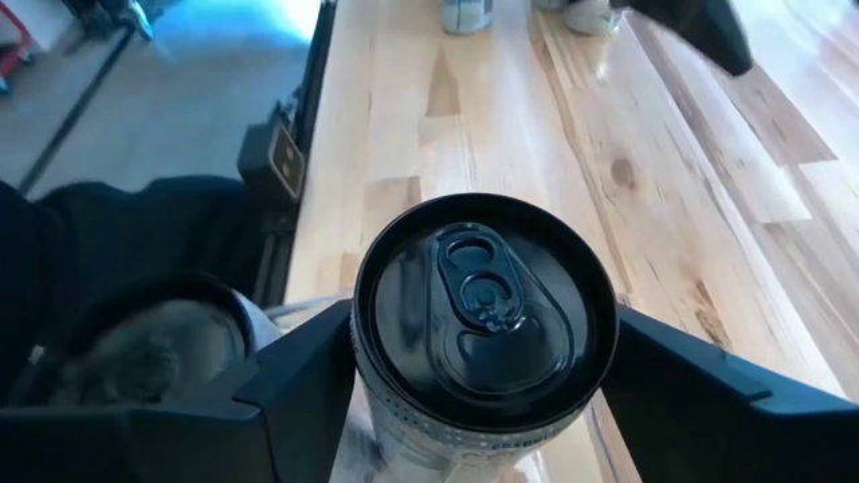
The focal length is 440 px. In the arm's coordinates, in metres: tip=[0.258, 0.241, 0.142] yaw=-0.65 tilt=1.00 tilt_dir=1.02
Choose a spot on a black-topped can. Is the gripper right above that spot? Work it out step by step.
Black-topped can: at (485, 315)
Where the gripper would land: (480, 318)
Gap right in the picture ≈ 0.001 m
Gap up in the picture ≈ -0.010 m
Picture right, in the arm's axes = (cos(yaw), sin(yaw)) = (cos(-0.65), sin(-0.65)) = (0.796, -0.605)
Picture up, in the arm's axes = (-sin(yaw), cos(yaw)) = (0.605, 0.796)
Move = gap right · picture right + gap up · picture up = 0.001 · (0.796, -0.605) + (-0.010) · (0.605, 0.796) = (-0.005, -0.009) m
Goal = tip + move = (0.258, 0.241) + (-0.005, -0.009) = (0.253, 0.232) m
Length of the move = √((-0.005)² + (-0.009)²) = 0.010 m
Lined up (within 0.02 m)? 0.010 < 0.02, so yes
